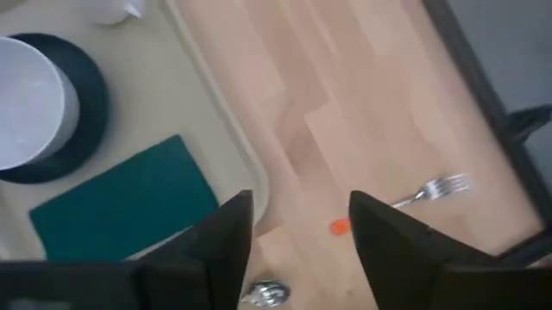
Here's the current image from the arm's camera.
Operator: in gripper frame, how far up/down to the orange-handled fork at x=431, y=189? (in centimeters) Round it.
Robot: down 14 cm
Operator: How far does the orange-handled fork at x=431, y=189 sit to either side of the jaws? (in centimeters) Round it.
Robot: right 22 cm
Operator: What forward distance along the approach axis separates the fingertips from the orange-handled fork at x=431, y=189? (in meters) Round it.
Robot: 0.27 m
